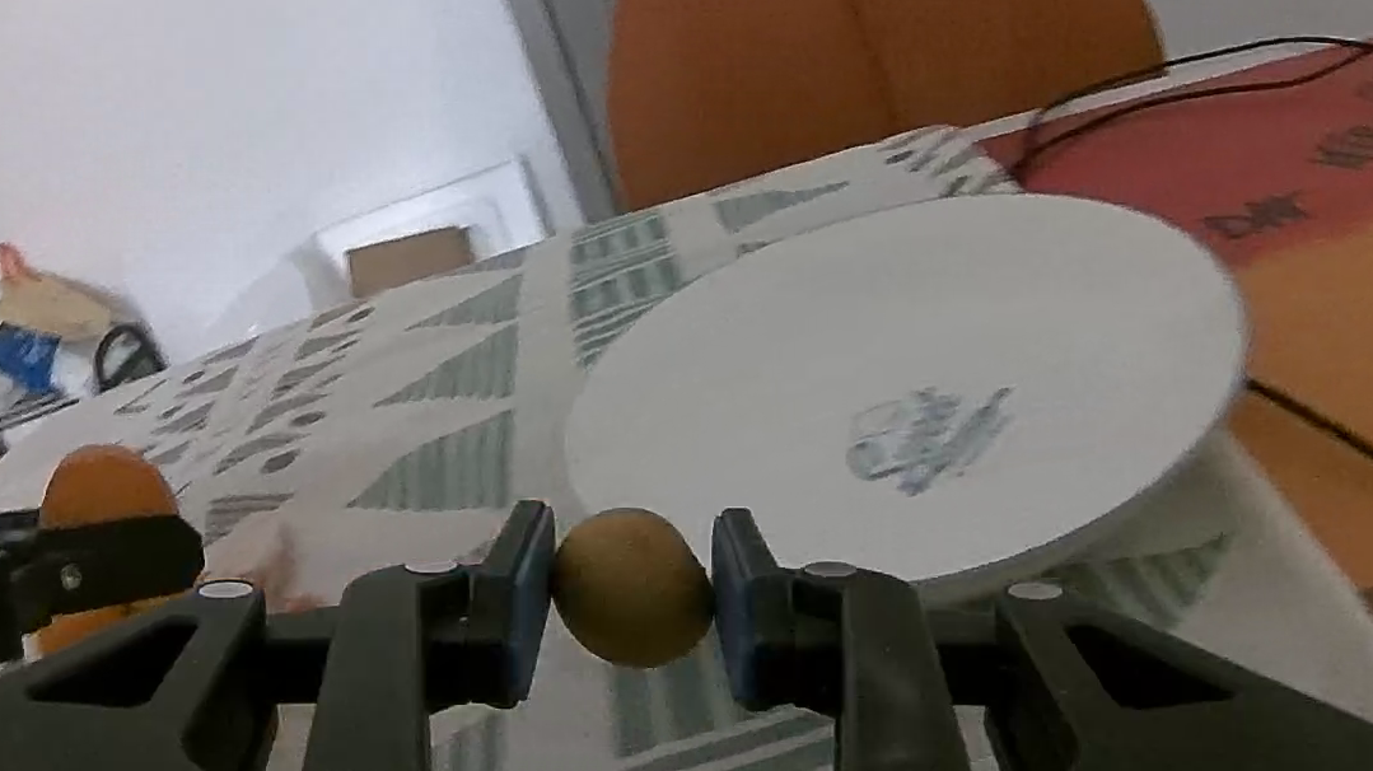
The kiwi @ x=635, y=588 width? Probably around 2 cm.
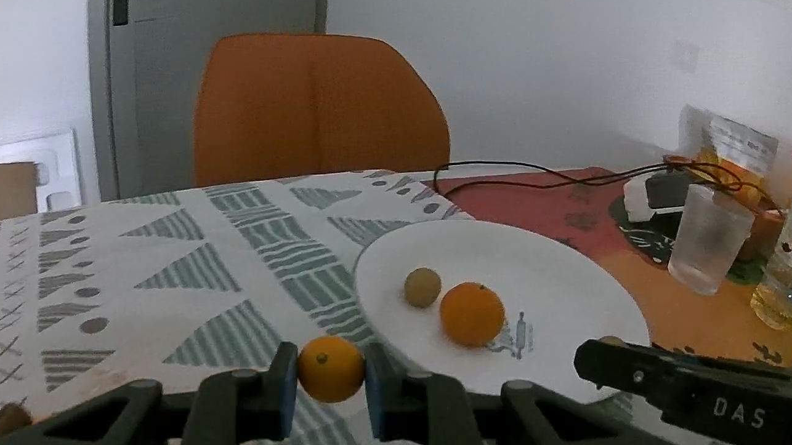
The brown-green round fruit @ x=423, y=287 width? Probably around 3 cm.
